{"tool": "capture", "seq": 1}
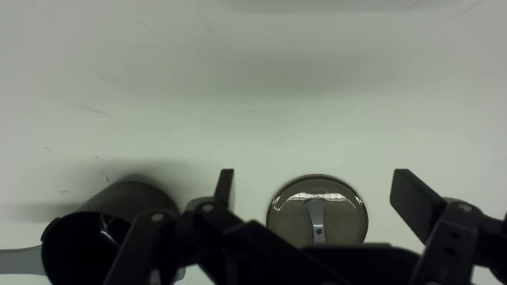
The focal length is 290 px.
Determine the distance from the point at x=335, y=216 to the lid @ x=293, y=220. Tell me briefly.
They're about 0.047 m apart.

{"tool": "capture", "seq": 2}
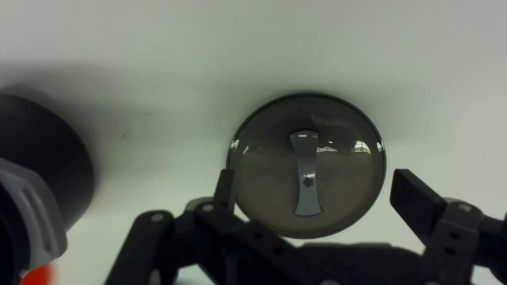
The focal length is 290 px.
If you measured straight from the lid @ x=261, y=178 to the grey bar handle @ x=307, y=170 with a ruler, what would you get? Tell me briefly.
Just about 0.033 m.

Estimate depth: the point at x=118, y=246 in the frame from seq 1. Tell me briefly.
Somewhere near 0.346 m.

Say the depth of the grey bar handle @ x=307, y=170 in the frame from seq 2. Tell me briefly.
0.205 m or so.

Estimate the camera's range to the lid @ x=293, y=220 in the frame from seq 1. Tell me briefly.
The depth is 0.331 m.

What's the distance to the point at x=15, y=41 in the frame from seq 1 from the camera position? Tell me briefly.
Looks like 0.309 m.

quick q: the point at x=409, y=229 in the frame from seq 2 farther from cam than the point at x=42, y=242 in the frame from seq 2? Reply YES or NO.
YES

